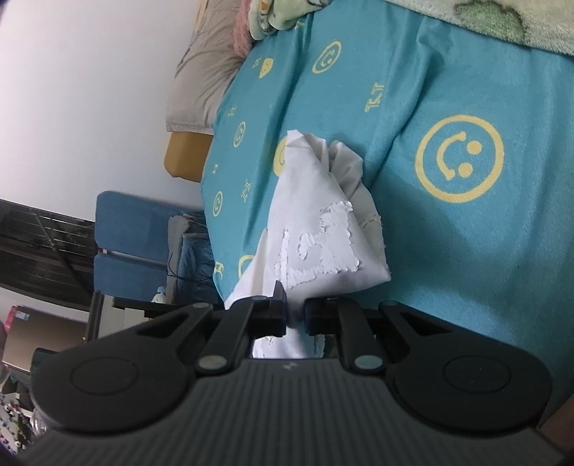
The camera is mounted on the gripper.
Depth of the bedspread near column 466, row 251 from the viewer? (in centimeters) 15
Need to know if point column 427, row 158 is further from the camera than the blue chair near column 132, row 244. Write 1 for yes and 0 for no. 0
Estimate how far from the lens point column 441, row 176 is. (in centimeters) 17
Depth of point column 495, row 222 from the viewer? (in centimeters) 13
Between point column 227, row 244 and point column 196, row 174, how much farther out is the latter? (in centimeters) 59
